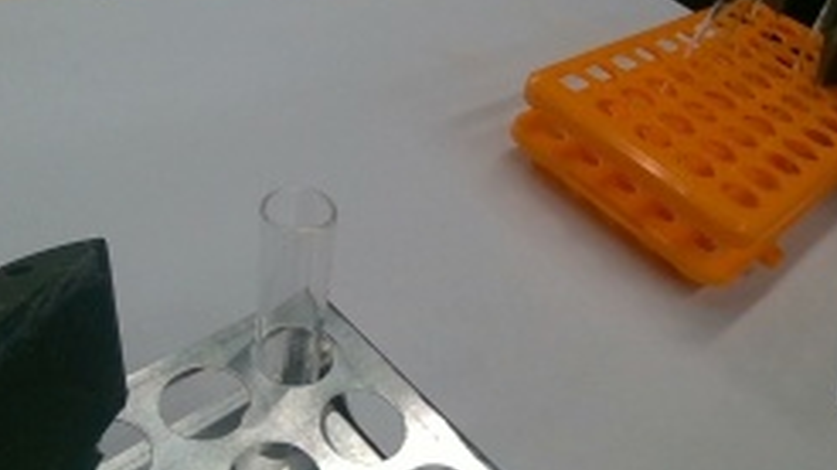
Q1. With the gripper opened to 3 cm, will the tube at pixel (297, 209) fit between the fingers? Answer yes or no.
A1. Yes.

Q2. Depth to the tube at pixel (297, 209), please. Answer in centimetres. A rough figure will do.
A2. 14 cm.

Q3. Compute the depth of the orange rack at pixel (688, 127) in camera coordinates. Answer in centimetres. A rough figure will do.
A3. 34 cm.

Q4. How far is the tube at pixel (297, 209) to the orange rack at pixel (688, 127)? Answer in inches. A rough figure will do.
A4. 10 in.

